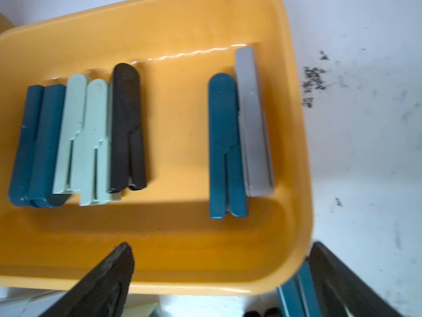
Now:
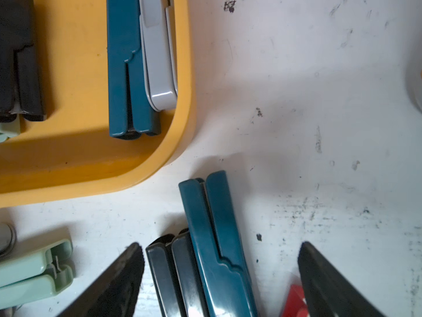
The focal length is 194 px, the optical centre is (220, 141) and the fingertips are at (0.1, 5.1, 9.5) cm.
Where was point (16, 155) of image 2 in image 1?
[113, 217]
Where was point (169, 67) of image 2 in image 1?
[267, 164]
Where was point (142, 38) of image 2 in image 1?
[242, 135]
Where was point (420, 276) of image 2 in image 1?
out of view
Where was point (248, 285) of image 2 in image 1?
out of view
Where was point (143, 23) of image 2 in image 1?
[244, 124]
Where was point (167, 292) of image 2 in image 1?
out of view
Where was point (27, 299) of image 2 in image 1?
out of view
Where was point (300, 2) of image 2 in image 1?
[373, 105]
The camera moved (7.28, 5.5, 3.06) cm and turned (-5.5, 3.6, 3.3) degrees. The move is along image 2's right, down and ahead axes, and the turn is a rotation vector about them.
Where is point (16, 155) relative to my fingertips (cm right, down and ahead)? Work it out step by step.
In image 1: (113, 217)
Lens distortion: small
Without the rotation = (113, 217) rotated by (5.5, -3.6, -3.3) degrees = (105, 205)
Parallax in x = 105 - 16 = 89 px
Pixels from centre = 105 - 220 = -115 px
Depth = (focal length * move right - pixels from centre * move ahead) / parallax = (194 * 7.28 - (-115) * 3.06) / 89 = (1412.32 - (-351.9)) / 89 = 1764.22 / 89 = 19.8 cm
Right of the camera ~ -20.9 cm
Down from the camera ~ 1.3 cm
From the fingertips = (right, down, depth) - fingertips = (-20.9, 1.3, 19.8) - (0.1, 5.1, 9.5) = (-21.0, -3.8, 10.3) cm
If I closed now, would that point be between the fingertips? no
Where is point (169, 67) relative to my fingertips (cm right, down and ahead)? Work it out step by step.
In image 1: (267, 164)
Lens distortion: small
Without the rotation = (267, 164) rotated by (5.5, -3.6, -3.3) degrees = (255, 143)
Parallax in x = 255 - 169 = 86 px
Pixels from centre = 255 - 220 = 35 px
Depth = (focal length * move right - pixels from centre * move ahead) / parallax = (194 * 7.28 - 35 * 3.06) / 86 = (1412.32 - 107.1) / 86 = 1305.22 / 86 = 15.2 cm
Right of the camera ~ -4.0 cm
Down from the camera ~ -5.4 cm
From the fingertips = (right, down, depth) - fingertips = (-4.0, -5.4, 15.2) - (0.1, 5.1, 9.5) = (-4.1, -10.5, 5.7) cm
If I closed now, would that point be between the fingertips? no
